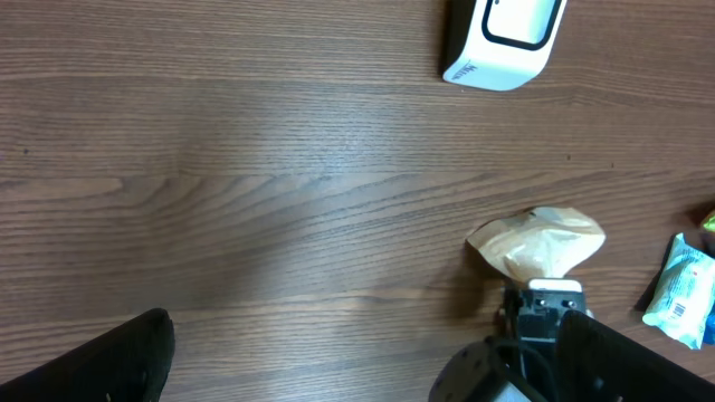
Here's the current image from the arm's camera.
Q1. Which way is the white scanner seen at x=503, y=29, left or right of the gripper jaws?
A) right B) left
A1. A

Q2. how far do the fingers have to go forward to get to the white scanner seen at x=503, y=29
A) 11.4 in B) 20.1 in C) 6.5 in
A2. A

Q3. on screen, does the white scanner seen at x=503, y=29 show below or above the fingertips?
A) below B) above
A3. B

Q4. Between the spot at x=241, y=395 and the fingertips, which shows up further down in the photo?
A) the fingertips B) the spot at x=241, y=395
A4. B

